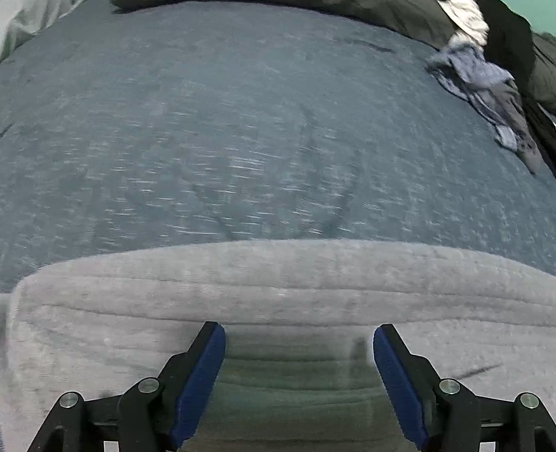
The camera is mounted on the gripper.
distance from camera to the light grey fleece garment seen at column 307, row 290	5.9 inches
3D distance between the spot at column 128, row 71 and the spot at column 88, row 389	13.5 inches
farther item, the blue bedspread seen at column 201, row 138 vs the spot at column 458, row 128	the spot at column 458, row 128
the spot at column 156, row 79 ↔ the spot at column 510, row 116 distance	18.8 inches
